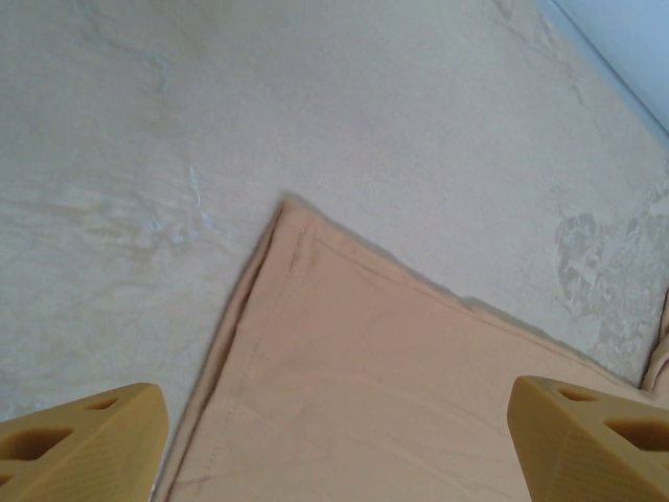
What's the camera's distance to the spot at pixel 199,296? ~7.0 in
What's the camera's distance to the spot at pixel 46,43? ~6.0 in
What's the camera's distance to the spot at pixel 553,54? ~12.1 in
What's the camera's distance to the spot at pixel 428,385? ~9.5 in
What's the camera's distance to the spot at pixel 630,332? ~14.0 in
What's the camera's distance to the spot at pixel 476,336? ~10.3 in
